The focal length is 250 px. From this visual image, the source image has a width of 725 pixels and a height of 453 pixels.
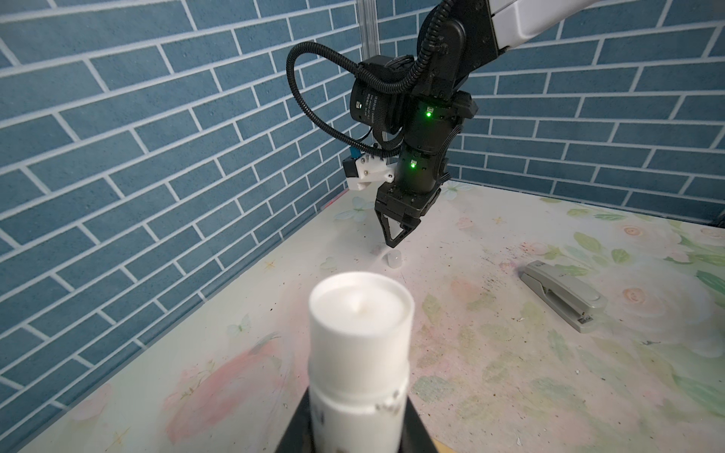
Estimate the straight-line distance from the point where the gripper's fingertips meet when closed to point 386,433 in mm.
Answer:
38

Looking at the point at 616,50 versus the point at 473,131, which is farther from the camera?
the point at 473,131

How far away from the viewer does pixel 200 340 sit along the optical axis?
447mm

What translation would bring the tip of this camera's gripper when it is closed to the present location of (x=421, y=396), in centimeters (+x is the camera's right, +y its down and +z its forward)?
(8.7, 12.4, 22.6)

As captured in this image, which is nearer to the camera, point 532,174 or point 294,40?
point 294,40

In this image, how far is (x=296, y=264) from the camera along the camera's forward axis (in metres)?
0.54

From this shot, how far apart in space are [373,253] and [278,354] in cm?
24.9

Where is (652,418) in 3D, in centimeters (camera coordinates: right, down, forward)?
(31.5, 16.6, 26.5)

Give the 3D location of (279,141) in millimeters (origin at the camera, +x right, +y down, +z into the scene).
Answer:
(-164, -221, 566)

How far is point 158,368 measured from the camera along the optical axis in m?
0.42

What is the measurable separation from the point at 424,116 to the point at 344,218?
37.5 cm

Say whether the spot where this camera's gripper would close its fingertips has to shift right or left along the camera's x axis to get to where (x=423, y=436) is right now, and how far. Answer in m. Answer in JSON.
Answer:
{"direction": "right", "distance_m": 0.020}

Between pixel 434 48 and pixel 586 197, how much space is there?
565mm

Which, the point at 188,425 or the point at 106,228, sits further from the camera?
the point at 106,228

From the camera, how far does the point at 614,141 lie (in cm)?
48.7

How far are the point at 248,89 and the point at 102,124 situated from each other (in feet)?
0.76

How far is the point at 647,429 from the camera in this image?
0.26m

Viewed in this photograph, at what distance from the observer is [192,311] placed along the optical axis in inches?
20.86

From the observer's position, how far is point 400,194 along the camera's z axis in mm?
342

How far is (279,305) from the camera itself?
46.9 centimetres

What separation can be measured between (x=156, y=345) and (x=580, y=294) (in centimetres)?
67.2

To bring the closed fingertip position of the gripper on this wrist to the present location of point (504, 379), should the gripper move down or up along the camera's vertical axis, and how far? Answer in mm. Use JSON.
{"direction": "down", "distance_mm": 103}

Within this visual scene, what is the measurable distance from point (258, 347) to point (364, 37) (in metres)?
0.72

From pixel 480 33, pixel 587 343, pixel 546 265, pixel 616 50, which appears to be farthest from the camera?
pixel 616 50

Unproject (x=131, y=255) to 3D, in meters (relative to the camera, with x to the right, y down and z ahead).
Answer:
(-0.373, 0.010, 0.428)

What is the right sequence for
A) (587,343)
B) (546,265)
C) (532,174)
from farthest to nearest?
1. (532,174)
2. (546,265)
3. (587,343)

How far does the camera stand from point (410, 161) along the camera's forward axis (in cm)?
32.3
